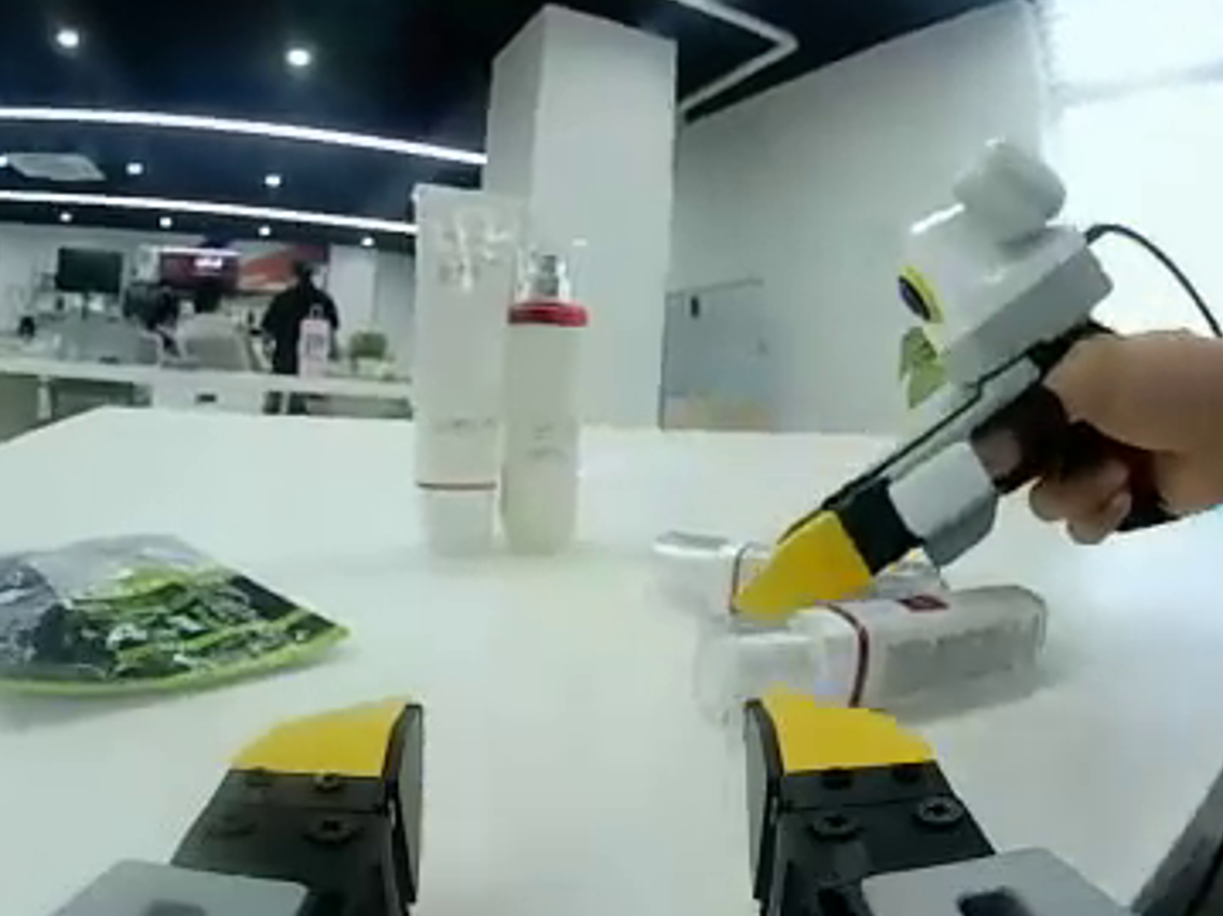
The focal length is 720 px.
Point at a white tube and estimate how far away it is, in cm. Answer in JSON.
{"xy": [468, 226], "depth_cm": 36.5}
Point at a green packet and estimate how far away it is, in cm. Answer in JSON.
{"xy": [107, 614], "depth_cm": 18.9}
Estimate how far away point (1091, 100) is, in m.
2.017
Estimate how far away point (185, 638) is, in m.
0.185
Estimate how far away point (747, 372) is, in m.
3.274
